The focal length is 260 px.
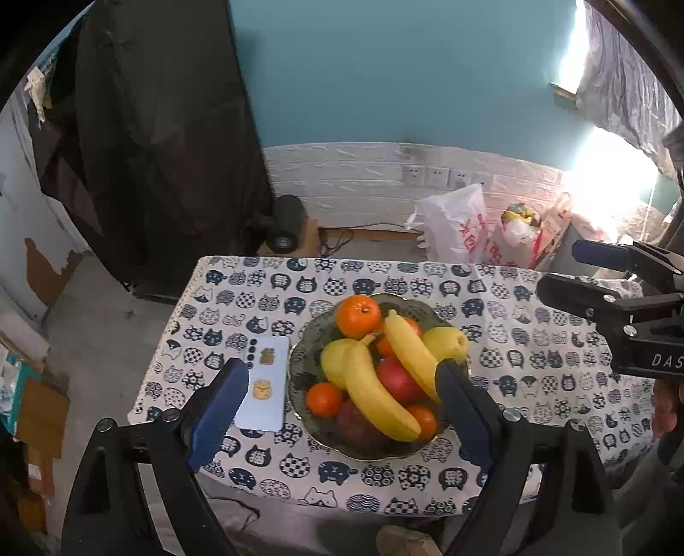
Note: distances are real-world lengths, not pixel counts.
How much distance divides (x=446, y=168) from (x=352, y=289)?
63.5cm

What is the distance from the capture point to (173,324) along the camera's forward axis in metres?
0.434

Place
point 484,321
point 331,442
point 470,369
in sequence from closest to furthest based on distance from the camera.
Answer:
point 331,442
point 470,369
point 484,321

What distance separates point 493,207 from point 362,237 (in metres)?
0.561

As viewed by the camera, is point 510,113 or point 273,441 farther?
point 510,113

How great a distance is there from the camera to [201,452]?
0.065 meters

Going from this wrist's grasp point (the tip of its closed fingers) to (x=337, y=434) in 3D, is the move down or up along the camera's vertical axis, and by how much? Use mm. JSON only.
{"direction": "down", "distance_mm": 144}

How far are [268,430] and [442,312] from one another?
0.329 metres

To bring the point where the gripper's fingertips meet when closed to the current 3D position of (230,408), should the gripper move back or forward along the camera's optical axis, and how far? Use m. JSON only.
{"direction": "back", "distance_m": 0.039}

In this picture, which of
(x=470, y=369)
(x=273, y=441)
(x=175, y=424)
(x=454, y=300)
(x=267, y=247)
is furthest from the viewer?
(x=267, y=247)

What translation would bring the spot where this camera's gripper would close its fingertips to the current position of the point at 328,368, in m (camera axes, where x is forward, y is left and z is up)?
(0.204, 0.016, -0.069)

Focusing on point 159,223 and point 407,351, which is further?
point 159,223

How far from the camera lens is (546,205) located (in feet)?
2.531

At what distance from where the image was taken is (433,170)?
2.653 feet

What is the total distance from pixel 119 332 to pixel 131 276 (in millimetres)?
373

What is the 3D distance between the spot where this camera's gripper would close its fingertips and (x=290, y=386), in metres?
0.260

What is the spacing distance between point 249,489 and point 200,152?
0.712m

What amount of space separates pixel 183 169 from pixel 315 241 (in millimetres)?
609

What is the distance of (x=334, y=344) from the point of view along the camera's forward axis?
0.351 meters

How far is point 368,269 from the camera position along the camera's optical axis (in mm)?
468

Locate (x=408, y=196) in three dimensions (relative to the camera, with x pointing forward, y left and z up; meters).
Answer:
(0.910, -0.252, 0.345)

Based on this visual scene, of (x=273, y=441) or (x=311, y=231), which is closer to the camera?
(x=273, y=441)

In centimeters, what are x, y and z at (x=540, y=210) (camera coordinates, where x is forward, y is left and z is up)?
(79.7, -80.7, 31.6)

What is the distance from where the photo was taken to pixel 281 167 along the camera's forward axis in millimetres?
897

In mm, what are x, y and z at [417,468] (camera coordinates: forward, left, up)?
(267, -98, -228)

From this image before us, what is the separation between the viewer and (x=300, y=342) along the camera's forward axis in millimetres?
388

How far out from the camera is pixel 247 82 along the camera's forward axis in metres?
0.632
